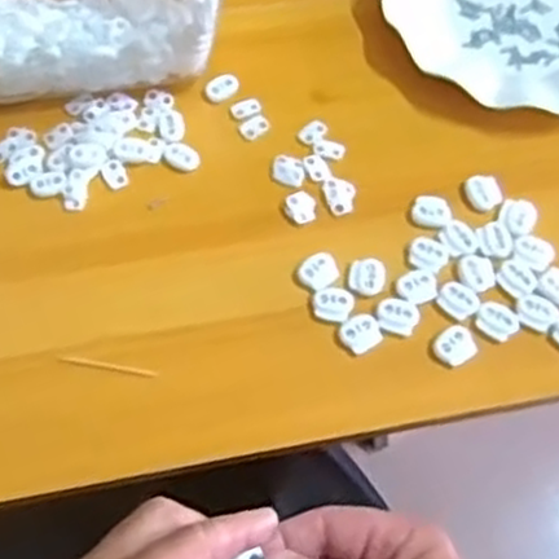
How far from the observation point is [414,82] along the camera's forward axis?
0.57 m

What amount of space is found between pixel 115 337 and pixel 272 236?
0.11m

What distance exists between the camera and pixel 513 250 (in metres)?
0.53

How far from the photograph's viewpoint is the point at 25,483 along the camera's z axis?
469mm

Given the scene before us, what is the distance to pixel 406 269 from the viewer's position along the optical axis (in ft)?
1.71

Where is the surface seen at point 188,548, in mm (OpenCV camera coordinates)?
(-37, 106, 374)

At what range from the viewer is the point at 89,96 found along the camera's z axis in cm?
56.2

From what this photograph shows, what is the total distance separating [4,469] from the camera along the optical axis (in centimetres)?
47.1

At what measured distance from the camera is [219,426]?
0.49 m

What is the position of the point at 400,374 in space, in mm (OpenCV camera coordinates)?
(64, 49, 497)

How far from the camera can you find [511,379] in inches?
19.68

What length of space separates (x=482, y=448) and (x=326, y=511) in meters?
0.75

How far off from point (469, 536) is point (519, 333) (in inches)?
27.09

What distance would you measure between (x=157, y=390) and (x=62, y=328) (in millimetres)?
64

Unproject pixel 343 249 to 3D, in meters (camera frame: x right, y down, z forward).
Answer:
(0.036, -0.019, 0.526)

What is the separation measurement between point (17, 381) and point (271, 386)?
13.7 centimetres

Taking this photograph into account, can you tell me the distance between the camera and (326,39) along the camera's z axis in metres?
0.59

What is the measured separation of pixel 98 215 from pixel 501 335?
0.778 ft
